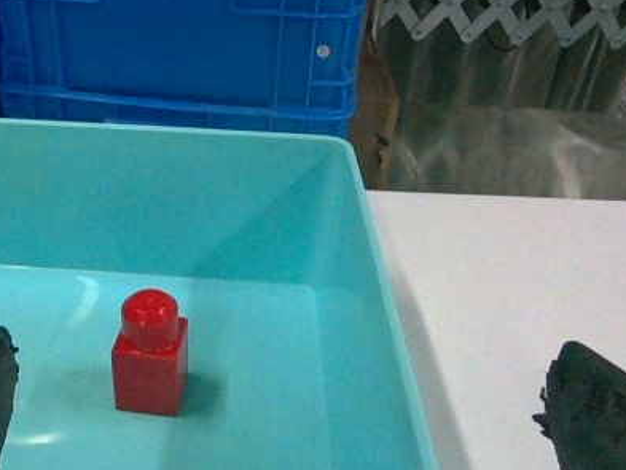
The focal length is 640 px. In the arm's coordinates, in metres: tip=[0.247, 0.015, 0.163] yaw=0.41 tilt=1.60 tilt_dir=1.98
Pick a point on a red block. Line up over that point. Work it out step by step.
Red block: at (152, 356)
Where the gripper would land: below the picture
Gap right in the picture ≈ -0.042 m
Gap up in the picture ≈ 0.144 m
Picture right, in the arm's axes = (cos(yaw), sin(yaw)) = (cos(0.41), sin(0.41)) = (0.917, 0.399)
Picture up, in the arm's axes = (-sin(yaw), cos(yaw)) = (-0.399, 0.917)
Move = gap right · picture right + gap up · picture up = -0.042 · (0.917, 0.399) + 0.144 · (-0.399, 0.917) = (-0.096, 0.115) m
Target = tip + move = (0.247, 0.015) + (-0.096, 0.115) = (0.151, 0.130) m
Length of the move = √((-0.096)² + 0.115²) = 0.150 m
Lined up already (within 0.02 m)? 0.150 ≥ 0.02, so no
